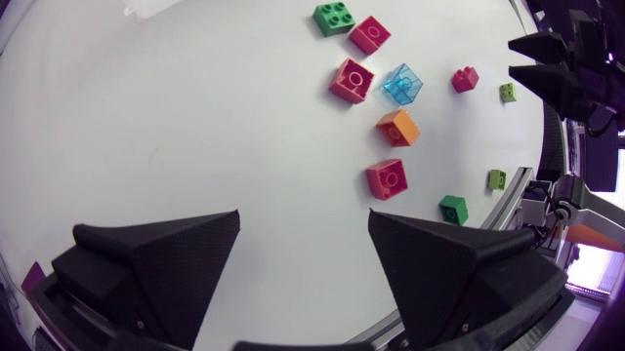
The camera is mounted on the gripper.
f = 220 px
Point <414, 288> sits 0.062 m from the camera.
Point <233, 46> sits 0.187 m from the camera.
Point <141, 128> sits 0.169 m from the camera.
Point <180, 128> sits 0.179 m from the camera.
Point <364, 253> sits 0.218 m from the camera.
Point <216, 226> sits 0.083 m from the camera.
